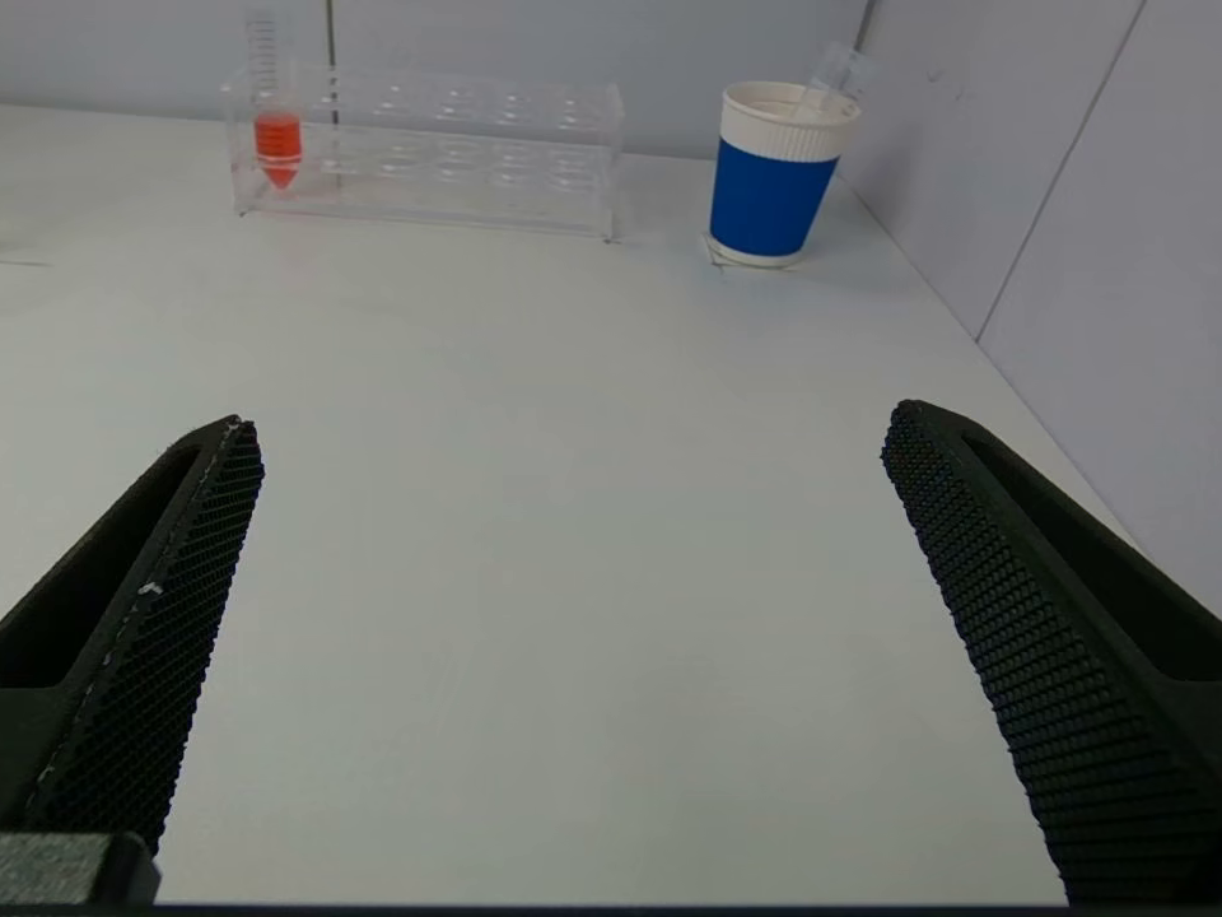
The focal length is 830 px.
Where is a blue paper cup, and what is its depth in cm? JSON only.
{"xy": [777, 150], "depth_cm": 45.7}
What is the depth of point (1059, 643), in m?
0.081
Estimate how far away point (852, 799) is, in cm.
23.4
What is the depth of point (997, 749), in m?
0.250
